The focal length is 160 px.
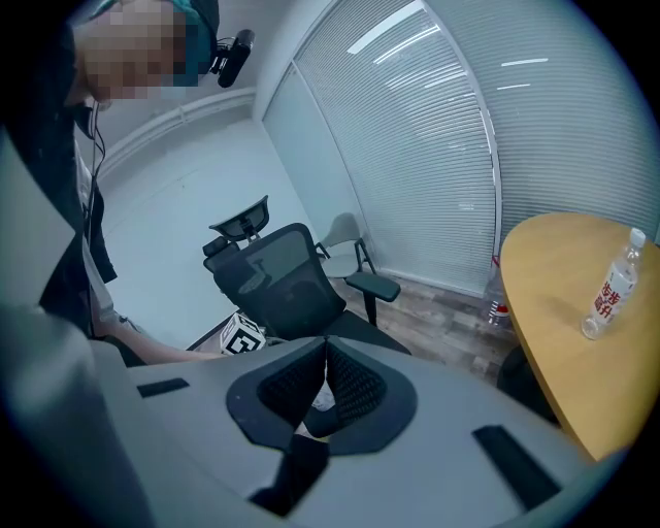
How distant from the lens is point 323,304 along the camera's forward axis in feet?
2.719

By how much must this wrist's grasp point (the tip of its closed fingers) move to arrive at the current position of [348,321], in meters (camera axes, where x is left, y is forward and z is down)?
(-0.110, 0.705, 0.266)

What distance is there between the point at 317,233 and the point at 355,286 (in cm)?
195.2

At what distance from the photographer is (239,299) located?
2.245 ft

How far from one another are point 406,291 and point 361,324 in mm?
846

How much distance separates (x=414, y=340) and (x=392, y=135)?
1.420 metres

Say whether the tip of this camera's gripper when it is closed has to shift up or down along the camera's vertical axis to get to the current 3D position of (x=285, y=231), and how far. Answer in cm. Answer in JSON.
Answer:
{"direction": "up", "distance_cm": 21.2}

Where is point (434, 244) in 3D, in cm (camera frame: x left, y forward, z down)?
(-82.3, 107.8, -13.6)

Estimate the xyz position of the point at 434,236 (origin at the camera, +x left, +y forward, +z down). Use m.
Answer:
(-0.799, 1.041, -0.194)

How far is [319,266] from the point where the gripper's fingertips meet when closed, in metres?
0.724

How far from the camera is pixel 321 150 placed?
1.363 m

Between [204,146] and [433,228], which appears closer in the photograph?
[433,228]

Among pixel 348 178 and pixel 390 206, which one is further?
pixel 348 178

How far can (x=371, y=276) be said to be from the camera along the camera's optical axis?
1.943 ft

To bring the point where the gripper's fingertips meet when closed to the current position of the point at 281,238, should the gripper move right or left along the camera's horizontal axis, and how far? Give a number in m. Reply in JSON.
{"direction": "left", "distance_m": 0.237}

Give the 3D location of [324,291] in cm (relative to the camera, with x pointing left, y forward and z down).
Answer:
(2.5, 82.9, 15.6)

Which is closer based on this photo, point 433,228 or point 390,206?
point 433,228

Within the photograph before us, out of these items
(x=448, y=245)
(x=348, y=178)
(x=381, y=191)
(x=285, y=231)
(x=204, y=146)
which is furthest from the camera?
(x=204, y=146)

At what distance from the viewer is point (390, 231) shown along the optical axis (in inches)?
53.20

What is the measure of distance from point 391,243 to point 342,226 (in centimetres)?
49.3

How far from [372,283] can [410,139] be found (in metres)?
0.941

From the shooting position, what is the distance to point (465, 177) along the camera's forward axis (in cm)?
66.0

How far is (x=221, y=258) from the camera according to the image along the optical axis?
1.749 meters

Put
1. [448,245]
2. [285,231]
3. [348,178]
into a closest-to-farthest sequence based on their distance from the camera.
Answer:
[285,231], [448,245], [348,178]

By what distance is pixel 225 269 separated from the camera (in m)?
0.665

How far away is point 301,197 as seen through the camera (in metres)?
2.175

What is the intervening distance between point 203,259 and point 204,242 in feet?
0.748
